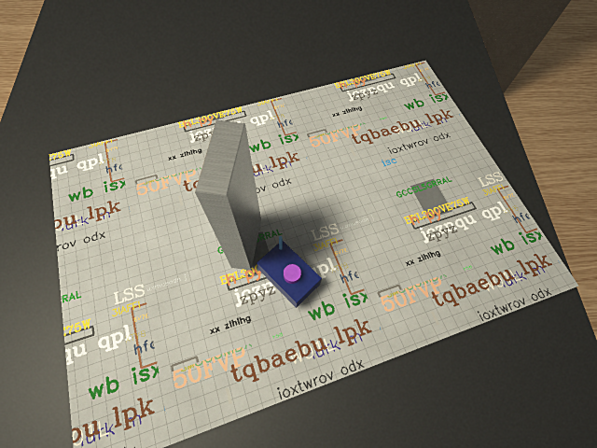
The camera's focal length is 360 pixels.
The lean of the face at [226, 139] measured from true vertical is 90 degrees.
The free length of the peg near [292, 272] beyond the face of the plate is 0.010 m.
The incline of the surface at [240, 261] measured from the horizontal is 90 degrees.
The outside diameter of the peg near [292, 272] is 0.020 m.
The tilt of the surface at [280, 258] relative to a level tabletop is 0 degrees.
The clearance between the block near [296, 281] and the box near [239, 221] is 0.009 m.
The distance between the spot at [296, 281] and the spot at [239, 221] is 0.113 m.
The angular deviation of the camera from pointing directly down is 25 degrees.
